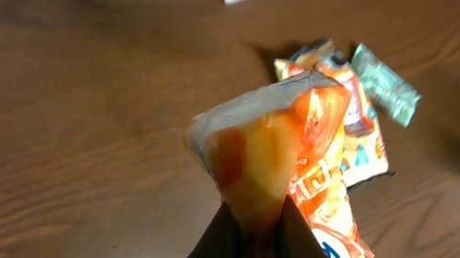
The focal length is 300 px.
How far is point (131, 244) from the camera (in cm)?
33.4
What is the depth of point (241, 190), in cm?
7.8
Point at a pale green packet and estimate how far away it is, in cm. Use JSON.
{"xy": [391, 92], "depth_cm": 42.5}
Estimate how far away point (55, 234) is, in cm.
31.6
